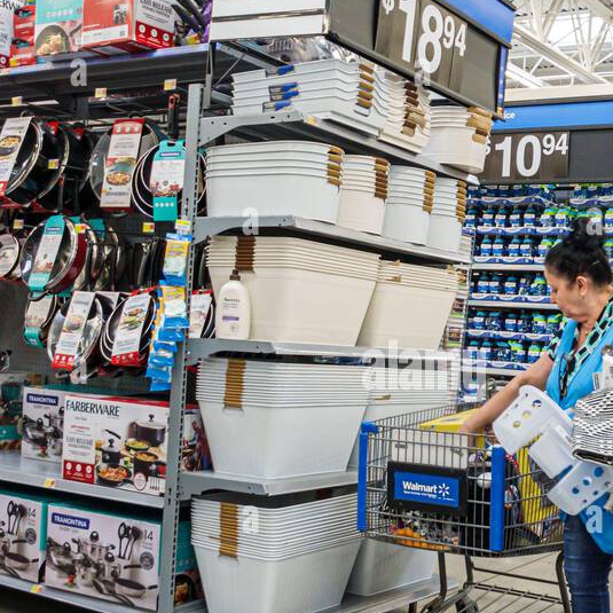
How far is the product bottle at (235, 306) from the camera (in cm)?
358.8
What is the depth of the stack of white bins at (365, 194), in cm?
375.6
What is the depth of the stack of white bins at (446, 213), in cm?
431.2
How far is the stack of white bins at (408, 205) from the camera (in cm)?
403.5
